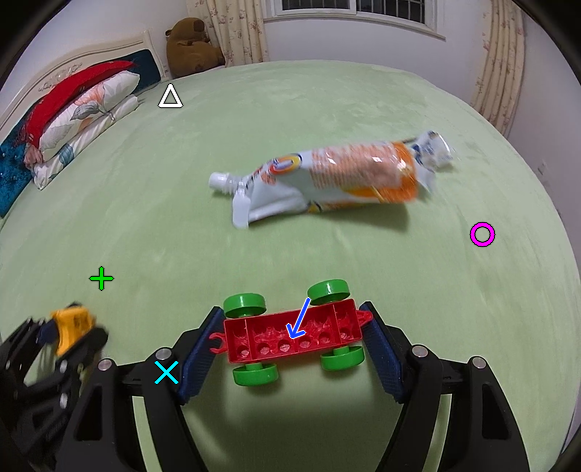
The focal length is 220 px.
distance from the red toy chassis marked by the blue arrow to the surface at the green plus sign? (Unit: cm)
Approximately 17.7 cm.
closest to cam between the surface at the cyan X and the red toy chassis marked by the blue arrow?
The surface at the cyan X is closer.
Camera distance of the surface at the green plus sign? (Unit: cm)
Close to 14.5 cm.
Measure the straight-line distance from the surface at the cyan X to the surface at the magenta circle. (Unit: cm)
Looks like 22.9 cm.
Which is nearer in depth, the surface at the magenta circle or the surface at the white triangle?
The surface at the magenta circle is in front.
